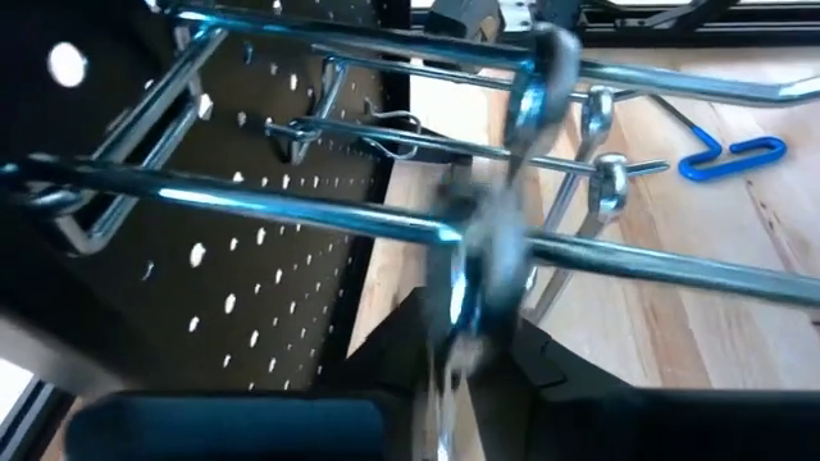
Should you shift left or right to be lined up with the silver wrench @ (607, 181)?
Going by the photo, right.
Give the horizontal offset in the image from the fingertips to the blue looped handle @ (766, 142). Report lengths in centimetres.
31.7 cm right.
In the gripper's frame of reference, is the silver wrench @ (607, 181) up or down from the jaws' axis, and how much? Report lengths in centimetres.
Go 2.5 cm up.
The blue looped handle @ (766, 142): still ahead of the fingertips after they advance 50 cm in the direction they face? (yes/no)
no
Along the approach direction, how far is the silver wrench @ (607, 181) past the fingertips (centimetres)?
It's 3.8 cm.
